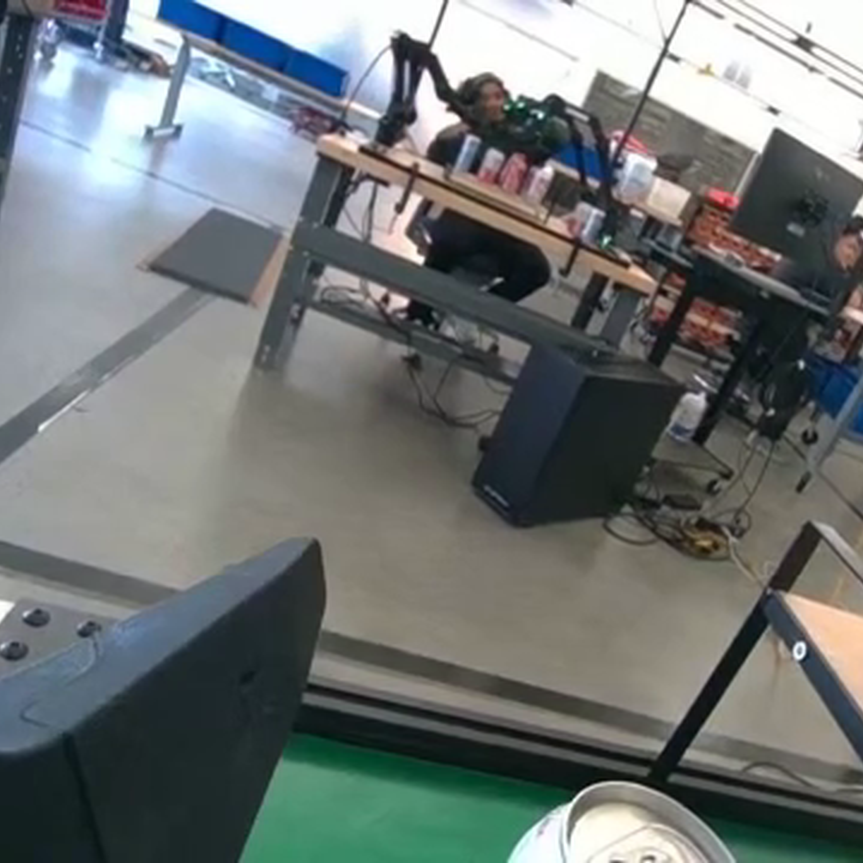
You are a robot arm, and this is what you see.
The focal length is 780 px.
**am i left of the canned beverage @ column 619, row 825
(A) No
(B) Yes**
B

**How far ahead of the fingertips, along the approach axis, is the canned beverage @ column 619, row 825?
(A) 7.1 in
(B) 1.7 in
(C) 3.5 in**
A

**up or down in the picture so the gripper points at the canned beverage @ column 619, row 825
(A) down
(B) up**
A

